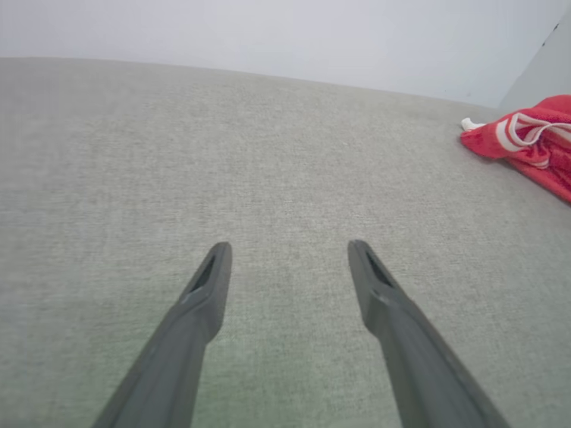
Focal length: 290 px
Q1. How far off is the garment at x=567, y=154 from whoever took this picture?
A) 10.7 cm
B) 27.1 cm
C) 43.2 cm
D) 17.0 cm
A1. B

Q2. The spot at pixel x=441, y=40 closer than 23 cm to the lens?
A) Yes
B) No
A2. B

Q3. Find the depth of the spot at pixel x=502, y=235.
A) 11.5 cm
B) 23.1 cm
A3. B

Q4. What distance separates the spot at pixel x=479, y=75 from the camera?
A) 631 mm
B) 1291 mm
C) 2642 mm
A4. A

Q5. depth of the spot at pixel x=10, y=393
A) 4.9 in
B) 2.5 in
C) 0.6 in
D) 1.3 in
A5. A

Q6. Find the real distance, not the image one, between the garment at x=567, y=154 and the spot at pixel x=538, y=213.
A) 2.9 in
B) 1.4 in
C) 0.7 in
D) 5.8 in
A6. A

